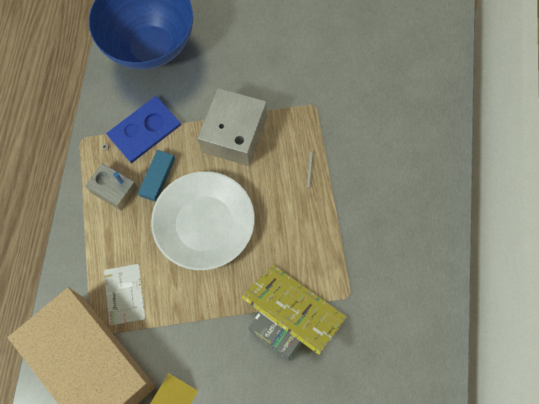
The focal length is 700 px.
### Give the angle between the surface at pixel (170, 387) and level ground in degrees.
39

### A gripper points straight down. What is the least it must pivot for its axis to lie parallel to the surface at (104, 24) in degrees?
30

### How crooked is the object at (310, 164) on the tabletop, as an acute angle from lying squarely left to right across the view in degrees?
84

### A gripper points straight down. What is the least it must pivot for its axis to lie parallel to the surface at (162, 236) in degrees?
57

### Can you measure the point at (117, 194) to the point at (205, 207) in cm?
13.7

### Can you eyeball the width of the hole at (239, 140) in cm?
1.5

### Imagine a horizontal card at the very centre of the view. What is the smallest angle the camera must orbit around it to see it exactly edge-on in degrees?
71

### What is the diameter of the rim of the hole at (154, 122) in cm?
3.3

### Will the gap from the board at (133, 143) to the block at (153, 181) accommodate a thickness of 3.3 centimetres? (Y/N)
N

